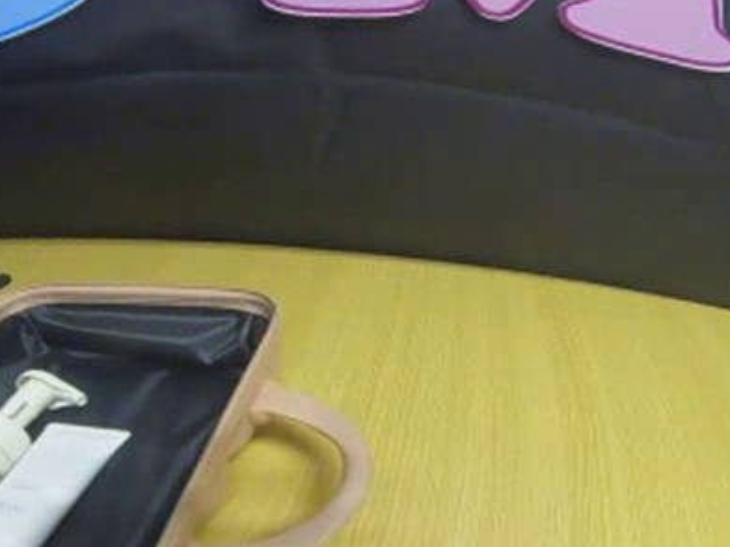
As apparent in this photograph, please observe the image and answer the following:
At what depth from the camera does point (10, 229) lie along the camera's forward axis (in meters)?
0.605

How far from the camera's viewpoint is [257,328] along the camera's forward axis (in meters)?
0.385

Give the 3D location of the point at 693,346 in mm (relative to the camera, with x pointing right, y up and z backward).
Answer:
(310, -57, -498)

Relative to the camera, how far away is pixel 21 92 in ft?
1.569

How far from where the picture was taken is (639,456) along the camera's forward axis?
1.180 ft

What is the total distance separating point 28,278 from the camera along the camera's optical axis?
55.5cm

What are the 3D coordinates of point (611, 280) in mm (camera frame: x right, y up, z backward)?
(252, 5, -579)

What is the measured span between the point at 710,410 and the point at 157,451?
0.418 meters

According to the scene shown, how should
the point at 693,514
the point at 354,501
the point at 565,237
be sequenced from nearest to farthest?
the point at 354,501
the point at 693,514
the point at 565,237

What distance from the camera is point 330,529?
10.04 inches

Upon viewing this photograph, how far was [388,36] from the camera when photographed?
1.442 ft

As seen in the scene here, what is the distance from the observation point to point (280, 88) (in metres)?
0.477

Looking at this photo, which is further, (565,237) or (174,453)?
(565,237)

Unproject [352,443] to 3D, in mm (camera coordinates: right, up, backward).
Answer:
(-6, -103, -306)

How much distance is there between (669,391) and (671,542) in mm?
169

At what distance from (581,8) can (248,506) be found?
1.540 feet

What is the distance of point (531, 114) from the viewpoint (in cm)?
47.2

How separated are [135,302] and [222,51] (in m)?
0.246

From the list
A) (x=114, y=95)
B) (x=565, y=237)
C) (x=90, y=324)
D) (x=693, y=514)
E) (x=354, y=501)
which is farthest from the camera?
(x=565, y=237)

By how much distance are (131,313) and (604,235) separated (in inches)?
16.71

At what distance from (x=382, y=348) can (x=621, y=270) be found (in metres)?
0.280

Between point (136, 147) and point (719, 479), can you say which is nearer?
point (719, 479)
